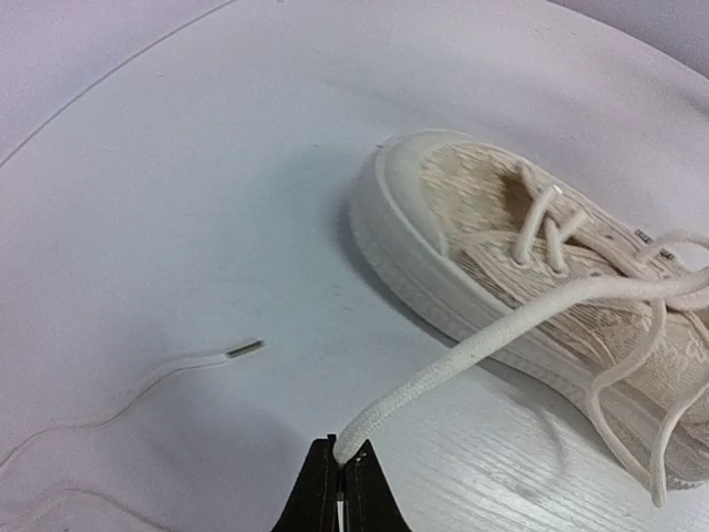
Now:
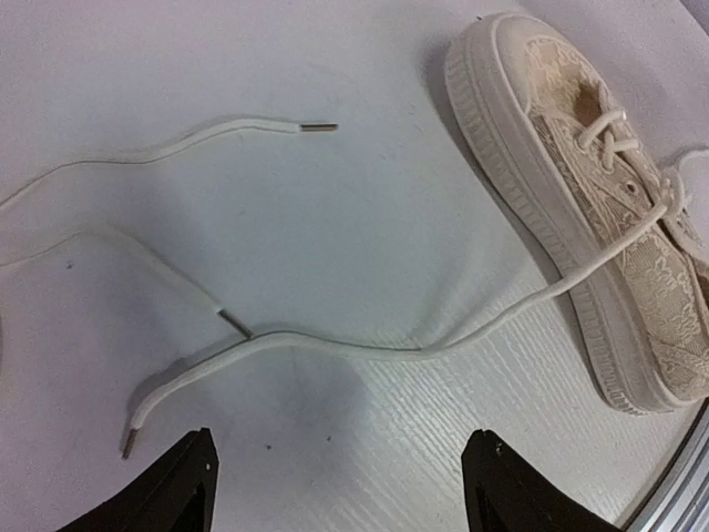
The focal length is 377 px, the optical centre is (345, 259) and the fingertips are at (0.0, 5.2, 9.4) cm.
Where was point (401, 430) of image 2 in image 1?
out of view
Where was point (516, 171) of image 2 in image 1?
[461, 319]
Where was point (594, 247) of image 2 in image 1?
[586, 370]
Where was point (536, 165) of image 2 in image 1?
[478, 308]
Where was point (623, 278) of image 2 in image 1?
[628, 385]
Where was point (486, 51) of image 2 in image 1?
[380, 202]
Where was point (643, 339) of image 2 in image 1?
[674, 429]
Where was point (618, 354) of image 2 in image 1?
[653, 447]
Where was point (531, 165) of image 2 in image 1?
[473, 309]
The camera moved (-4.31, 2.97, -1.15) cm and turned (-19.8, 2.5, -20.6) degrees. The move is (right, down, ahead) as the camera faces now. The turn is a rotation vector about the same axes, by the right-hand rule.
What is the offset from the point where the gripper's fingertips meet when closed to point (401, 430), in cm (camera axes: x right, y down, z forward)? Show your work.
In image 1: out of view, so can't triangulate
Depth by eye ≈ 16.0 cm
Right of the camera ≈ 2.6 cm
Down from the camera ≈ 7.9 cm
Offset = (right, down, depth) − fingertips = (2.6, 7.9, 16.0) − (0.0, 5.2, 9.4) = (2.6, 2.7, 6.6) cm
Between the fingers? no
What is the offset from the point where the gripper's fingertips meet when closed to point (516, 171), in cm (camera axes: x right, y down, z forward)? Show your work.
In image 1: (461, 319)
Lens distortion: too large to triangulate
Depth by eye ≈ 16.5 cm
Right of the camera ≈ 8.2 cm
Down from the camera ≈ -4.2 cm
Offset = (right, down, depth) − fingertips = (8.2, -4.2, 16.5) − (0.0, 5.2, 9.4) = (8.2, -9.4, 7.1) cm
Between the fingers? no
